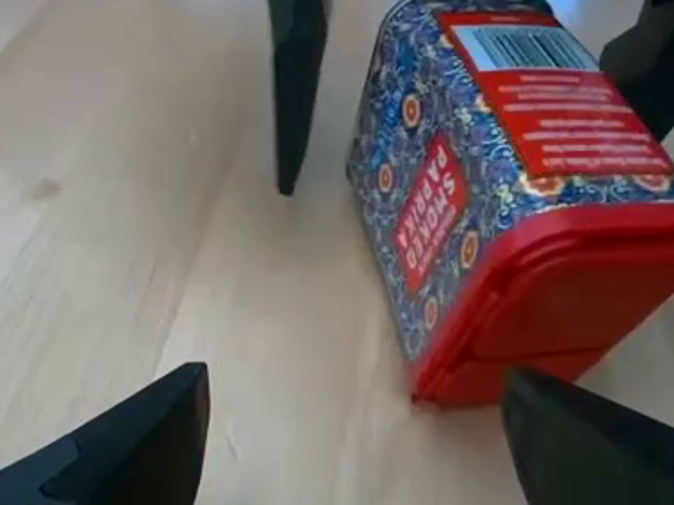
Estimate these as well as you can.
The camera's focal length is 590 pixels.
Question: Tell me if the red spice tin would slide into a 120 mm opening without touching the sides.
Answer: yes

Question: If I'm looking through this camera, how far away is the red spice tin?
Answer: about 107 mm

